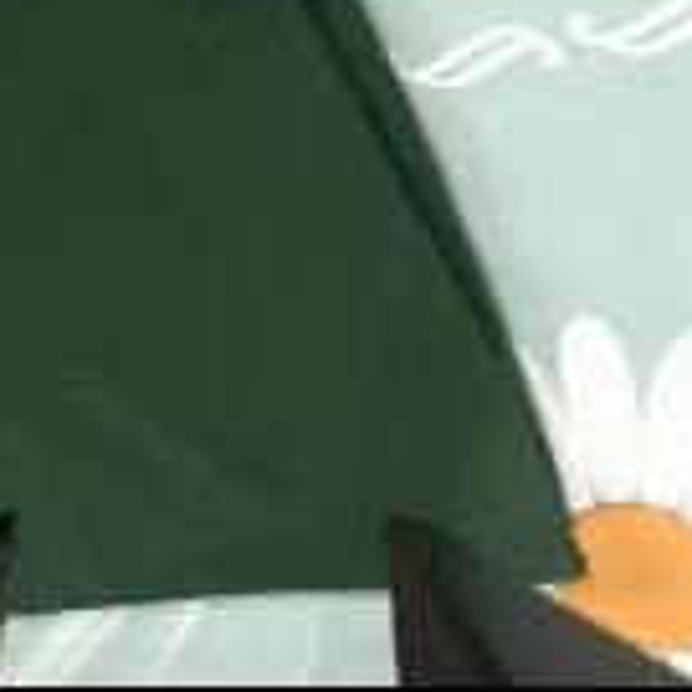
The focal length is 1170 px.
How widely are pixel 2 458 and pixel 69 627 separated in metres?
0.057

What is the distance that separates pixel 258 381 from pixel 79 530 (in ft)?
0.269

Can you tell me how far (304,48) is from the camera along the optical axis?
23.1 centimetres

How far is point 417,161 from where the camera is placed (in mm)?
234

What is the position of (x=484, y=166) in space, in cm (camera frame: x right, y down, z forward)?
(2.6, -3.5, 23.1)

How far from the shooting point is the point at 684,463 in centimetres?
24.1

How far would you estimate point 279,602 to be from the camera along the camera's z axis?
0.993 feet

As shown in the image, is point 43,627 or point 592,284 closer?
point 592,284

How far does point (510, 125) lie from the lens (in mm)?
226

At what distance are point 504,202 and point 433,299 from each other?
0.026m

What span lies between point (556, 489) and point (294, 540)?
0.225 feet

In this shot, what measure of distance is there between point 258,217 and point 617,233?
0.073 m

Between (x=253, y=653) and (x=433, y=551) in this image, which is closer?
(x=433, y=551)

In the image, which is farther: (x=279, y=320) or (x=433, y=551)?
(x=279, y=320)

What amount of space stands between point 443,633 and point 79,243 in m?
0.142

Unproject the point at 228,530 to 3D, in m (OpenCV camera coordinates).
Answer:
(-0.030, 0.047, 0.297)

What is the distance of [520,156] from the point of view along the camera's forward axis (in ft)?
0.745

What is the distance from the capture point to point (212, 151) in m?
0.249

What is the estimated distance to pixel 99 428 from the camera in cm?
29.7

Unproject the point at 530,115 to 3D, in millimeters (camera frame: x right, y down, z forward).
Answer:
(34, -43, 224)

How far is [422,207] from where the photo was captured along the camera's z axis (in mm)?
238
